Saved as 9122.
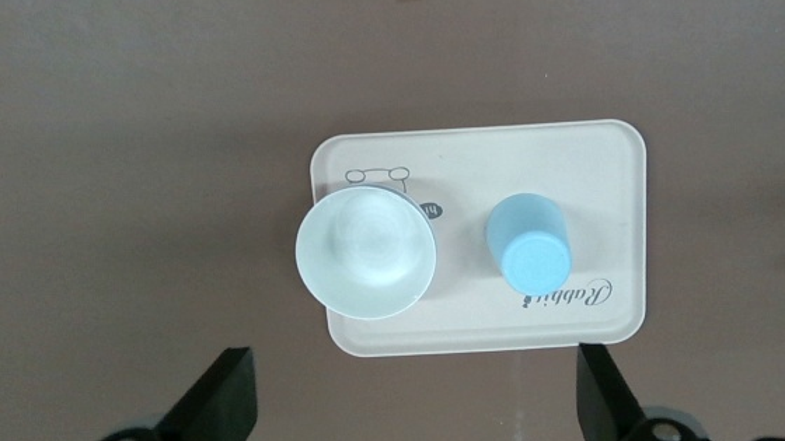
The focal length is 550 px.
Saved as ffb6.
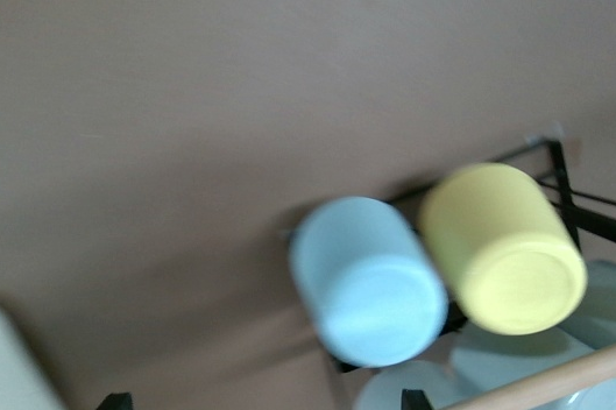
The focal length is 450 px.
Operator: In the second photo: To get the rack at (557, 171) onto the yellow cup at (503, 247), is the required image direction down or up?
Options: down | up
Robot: down
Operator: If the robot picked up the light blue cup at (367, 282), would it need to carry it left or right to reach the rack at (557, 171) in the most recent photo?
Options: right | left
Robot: right
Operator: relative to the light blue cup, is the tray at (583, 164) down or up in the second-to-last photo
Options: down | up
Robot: up
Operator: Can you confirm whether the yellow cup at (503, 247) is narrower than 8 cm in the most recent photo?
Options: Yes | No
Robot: Yes
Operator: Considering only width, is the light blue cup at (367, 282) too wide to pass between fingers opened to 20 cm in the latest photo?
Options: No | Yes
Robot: No
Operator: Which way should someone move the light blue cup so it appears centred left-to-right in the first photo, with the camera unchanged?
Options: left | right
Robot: left
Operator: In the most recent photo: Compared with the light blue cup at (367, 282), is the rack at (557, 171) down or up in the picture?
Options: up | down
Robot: up
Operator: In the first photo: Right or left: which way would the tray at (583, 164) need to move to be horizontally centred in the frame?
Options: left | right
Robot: left
